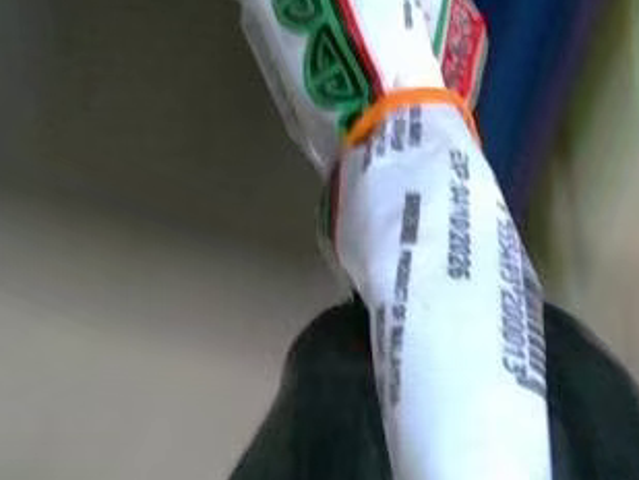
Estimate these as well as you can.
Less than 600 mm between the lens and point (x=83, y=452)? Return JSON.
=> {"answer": false}
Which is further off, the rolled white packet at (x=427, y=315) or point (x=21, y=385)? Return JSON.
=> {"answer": "point (x=21, y=385)"}
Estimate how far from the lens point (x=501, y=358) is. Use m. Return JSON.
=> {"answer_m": 0.065}
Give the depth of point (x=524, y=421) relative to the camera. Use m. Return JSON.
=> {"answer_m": 0.063}
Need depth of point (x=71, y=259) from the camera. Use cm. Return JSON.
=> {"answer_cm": 94.3}
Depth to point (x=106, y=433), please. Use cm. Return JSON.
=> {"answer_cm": 82.8}
